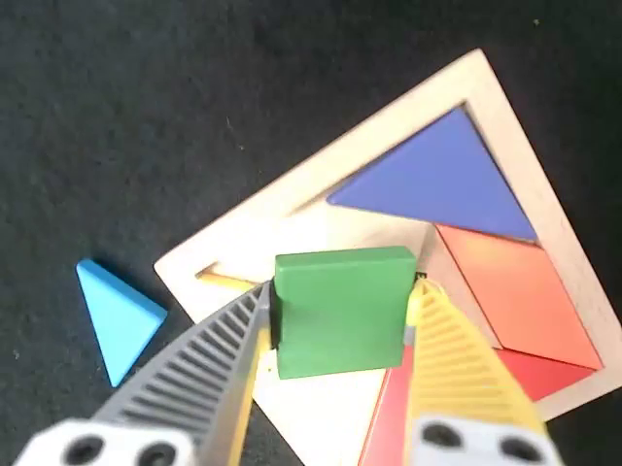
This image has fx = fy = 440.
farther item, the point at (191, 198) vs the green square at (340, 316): point at (191, 198)
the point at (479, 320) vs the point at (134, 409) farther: point at (479, 320)
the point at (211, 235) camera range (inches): 5.7
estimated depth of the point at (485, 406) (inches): 3.3
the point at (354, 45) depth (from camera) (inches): 5.1
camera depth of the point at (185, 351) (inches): 3.8
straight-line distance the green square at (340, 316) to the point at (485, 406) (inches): 1.9
